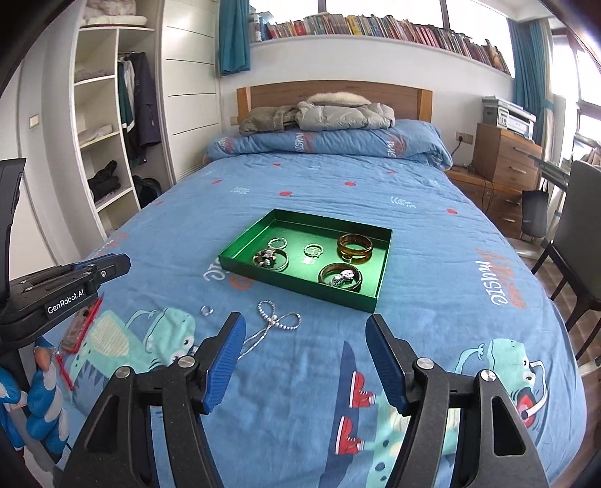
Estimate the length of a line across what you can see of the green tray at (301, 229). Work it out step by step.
Actual span ≈ 30.8 cm
Edges: (239, 236), (383, 272)
Span in pixels = √((383 − 239)² + (272 − 236)²) = 148 px
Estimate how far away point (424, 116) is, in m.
1.371
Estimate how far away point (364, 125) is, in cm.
118.6
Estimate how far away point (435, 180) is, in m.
0.980
